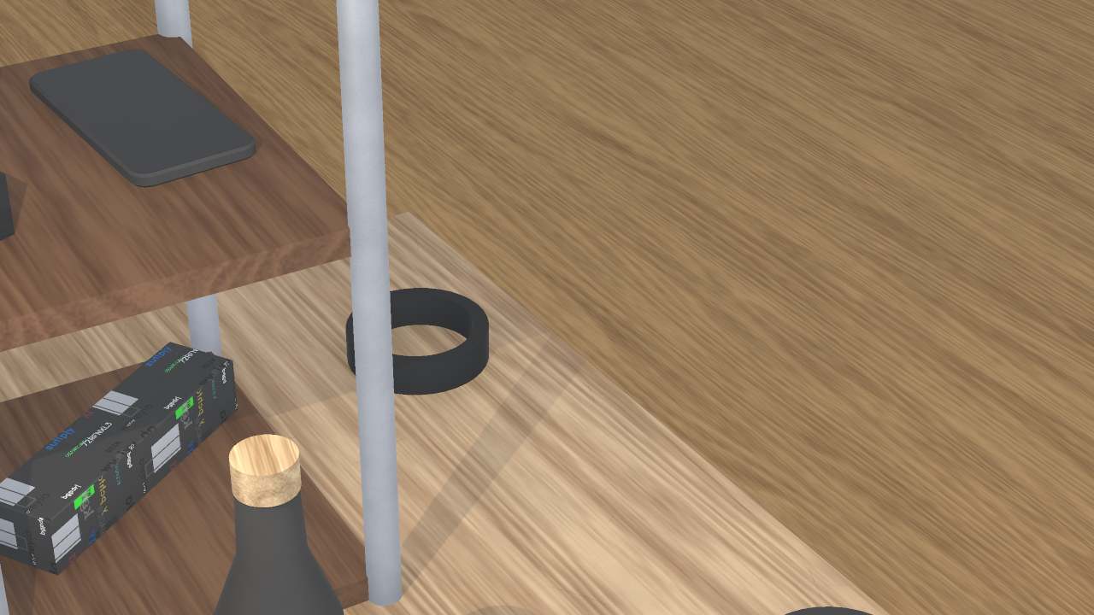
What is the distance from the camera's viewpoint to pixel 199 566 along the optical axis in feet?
3.645

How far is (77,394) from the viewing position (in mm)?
1256

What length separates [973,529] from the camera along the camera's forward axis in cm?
222.9

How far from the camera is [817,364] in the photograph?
98.96 inches

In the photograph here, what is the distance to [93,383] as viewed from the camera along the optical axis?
49.86 inches

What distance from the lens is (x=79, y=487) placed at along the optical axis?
1108 mm

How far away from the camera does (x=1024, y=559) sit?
218.4cm

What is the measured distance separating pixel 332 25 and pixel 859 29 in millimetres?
919

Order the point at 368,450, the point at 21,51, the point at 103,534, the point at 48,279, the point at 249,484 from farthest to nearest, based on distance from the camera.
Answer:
the point at 21,51 > the point at 103,534 > the point at 368,450 > the point at 48,279 > the point at 249,484

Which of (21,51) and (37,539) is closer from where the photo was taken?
(37,539)

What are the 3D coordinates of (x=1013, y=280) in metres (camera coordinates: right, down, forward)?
(0.643, -0.037, 2.694)

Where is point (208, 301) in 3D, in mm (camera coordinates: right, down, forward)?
(-222, -4, 1280)

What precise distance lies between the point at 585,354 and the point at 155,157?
5.015 feet

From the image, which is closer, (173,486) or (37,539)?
(37,539)

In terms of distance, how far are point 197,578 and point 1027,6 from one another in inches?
106.68

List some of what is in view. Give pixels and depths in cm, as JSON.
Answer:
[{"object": "phone", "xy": [142, 117], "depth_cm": 106.8}]

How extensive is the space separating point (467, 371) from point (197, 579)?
0.266 m

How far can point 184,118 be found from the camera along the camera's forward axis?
3.503 ft
